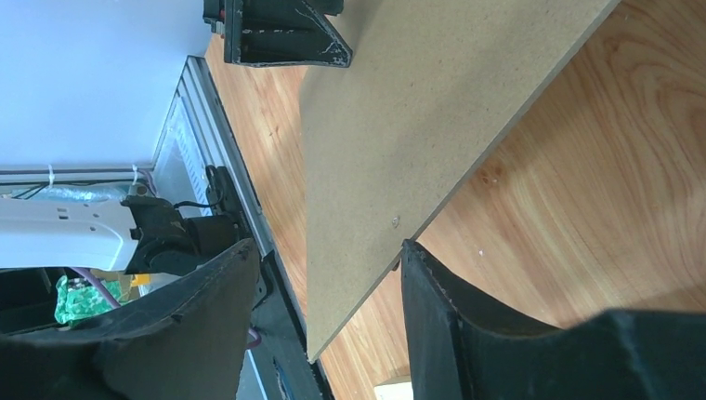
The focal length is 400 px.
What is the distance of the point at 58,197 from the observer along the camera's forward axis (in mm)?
734

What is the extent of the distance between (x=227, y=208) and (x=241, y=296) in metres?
0.45

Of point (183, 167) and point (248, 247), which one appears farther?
point (183, 167)

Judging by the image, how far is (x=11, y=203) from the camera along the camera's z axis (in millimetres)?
352

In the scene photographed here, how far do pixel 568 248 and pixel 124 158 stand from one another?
0.80 m

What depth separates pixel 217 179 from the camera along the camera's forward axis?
0.56m

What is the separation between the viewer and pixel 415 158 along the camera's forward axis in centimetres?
16.9

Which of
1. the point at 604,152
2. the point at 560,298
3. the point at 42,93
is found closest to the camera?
the point at 604,152

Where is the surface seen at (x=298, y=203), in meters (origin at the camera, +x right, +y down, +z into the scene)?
(-0.061, 0.004, 0.440)

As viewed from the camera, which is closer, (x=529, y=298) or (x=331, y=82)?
(x=529, y=298)

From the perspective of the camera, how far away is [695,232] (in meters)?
0.20

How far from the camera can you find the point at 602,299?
0.23 metres

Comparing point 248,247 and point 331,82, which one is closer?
point 248,247

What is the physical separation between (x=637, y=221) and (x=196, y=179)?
0.59 metres

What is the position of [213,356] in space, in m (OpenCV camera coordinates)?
(-0.035, 0.039, 0.099)

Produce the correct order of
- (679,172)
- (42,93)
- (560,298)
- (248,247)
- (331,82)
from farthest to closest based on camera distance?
(42,93) → (331,82) → (560,298) → (679,172) → (248,247)

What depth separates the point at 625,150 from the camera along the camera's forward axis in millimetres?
217

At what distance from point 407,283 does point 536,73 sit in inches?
2.85

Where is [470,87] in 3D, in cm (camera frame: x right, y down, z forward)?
(4.3, -4.1, 14.7)

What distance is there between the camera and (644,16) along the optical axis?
0.21 m

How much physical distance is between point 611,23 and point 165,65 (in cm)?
62.5

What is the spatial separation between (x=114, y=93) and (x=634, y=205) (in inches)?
27.93

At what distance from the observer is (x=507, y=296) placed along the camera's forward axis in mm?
271
